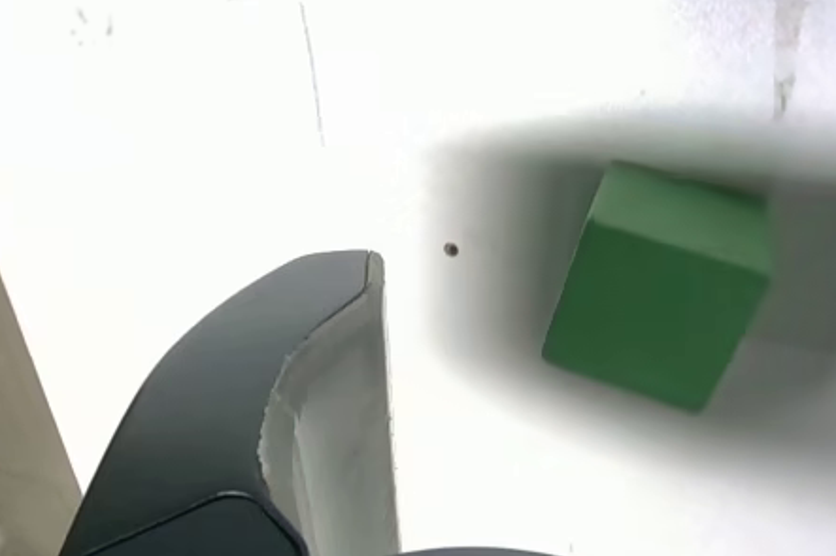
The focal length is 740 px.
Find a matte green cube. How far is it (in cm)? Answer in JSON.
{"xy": [657, 283], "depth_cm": 16.1}
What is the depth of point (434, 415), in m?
0.258
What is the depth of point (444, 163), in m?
0.209
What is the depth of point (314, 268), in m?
0.109
